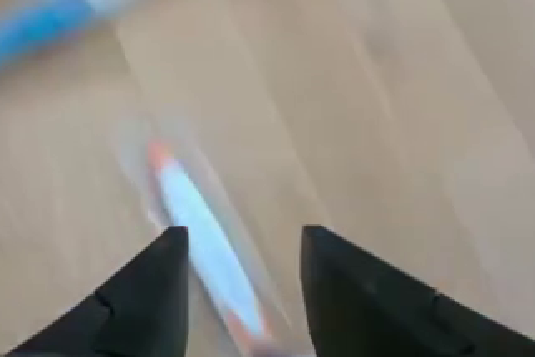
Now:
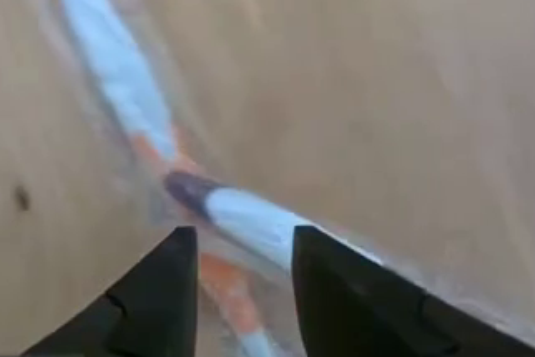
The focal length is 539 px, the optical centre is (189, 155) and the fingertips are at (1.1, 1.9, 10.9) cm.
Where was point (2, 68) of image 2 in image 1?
[112, 247]
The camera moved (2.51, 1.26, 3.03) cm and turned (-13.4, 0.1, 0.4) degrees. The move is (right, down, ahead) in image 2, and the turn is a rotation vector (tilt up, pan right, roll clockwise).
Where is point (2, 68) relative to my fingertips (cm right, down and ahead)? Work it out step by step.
Same point in image 1: (112, 247)
Lens distortion: small
With the camera's turn undone = (112, 247) rotated by (13.4, -0.1, -0.4) degrees = (112, 121)
Disparity in x = 112 − 2 = 110 px
Pixels from centre = 112 − 189 = -77 px
Depth = (focal length × move right − pixels from centre × move ahead) / disparity = (539 × 2.51 − (-77) × 3.03) / 110 = (1352.89 − (-233.31)) / 110 = 1586.2 / 110 = 14.4 cm
Right of the camera = (x − centre x) × depth / focal length = (2 − 189) × 14.4 / 539 = -5.0 cm
Down from the camera = (y − centre y) × depth / focal length = (68 − 155) × 14.4 / 539 = -2.3 cm
Offset = (right, down, depth) − fingertips = (-5.0, -2.3, 14.4) − (1.1, 1.9, 10.9) = (-6.1, -4.2, 3.5) cm
If I closed now, would that point be between the fingertips? no
